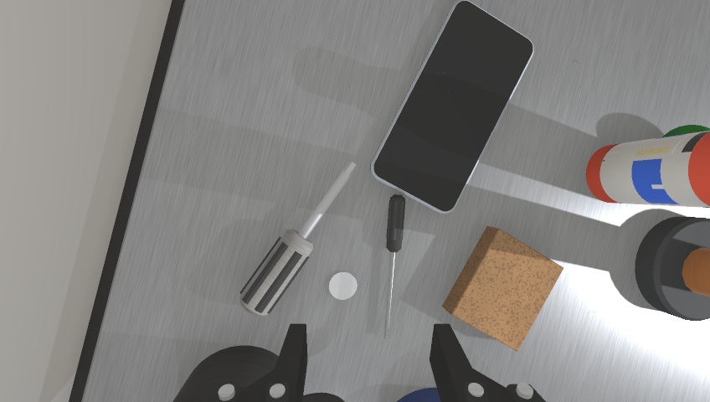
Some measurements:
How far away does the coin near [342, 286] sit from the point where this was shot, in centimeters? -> 28.0 cm.
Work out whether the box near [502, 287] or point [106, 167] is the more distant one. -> Point [106, 167].
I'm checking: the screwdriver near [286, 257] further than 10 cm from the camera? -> Yes.
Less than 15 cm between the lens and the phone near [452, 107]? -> No.
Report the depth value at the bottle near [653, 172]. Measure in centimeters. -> 24.5 cm.
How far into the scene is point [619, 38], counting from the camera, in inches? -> 12.0 in.
